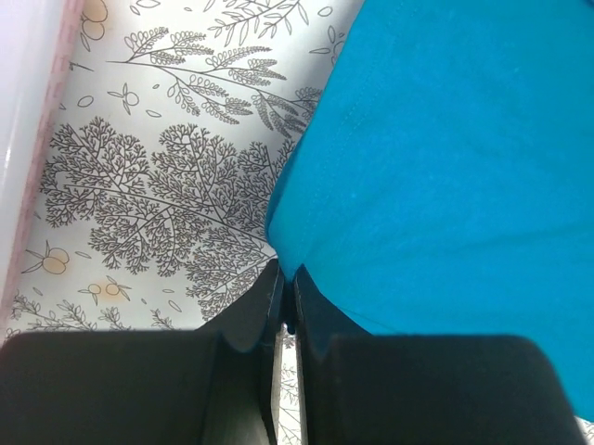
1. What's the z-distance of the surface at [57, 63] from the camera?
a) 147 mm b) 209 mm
a)
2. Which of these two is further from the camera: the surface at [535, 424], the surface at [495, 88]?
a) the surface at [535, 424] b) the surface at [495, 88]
b)
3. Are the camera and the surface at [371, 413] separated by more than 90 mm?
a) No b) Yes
a)
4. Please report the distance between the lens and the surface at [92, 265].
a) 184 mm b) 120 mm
a)
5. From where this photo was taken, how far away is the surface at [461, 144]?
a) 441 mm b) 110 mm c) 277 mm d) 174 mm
d)
